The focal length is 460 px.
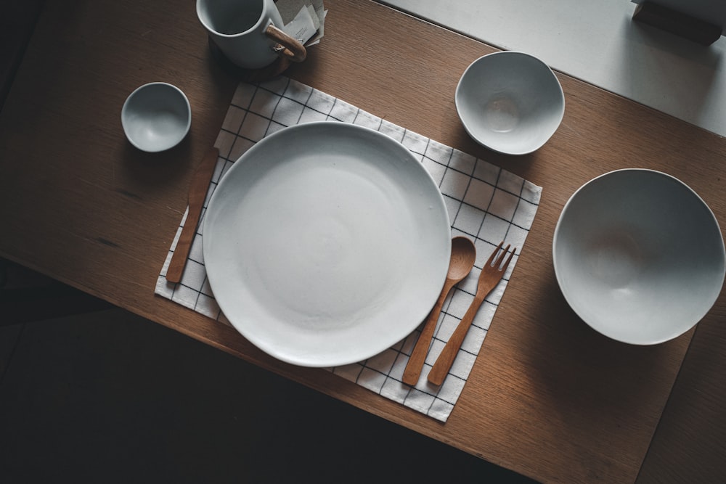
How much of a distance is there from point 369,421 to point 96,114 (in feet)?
3.23

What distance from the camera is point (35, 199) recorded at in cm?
72

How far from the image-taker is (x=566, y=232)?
27.1 inches

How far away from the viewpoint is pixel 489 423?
0.70m

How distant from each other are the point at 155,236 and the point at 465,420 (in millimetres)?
556

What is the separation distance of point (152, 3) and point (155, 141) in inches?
9.1

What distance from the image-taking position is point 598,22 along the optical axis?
31.3 inches

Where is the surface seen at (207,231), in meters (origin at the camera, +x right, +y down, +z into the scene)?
(-0.23, -0.01, 0.67)

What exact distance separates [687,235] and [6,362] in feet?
5.44

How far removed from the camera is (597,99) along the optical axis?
0.74m

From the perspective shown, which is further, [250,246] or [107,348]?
[107,348]

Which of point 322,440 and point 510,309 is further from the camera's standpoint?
point 322,440

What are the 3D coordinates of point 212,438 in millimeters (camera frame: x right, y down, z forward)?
(-418, 546, 1270)

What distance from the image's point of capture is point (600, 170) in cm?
74

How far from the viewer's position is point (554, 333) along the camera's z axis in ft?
2.34

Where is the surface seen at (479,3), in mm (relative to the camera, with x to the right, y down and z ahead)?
(201, -412, 790)

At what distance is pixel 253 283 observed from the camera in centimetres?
70

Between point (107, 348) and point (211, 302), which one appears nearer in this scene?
point (211, 302)

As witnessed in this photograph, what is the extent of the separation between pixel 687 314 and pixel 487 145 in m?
0.39

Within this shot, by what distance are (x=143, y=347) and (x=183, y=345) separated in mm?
116

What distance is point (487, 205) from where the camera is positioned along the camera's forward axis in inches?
28.3
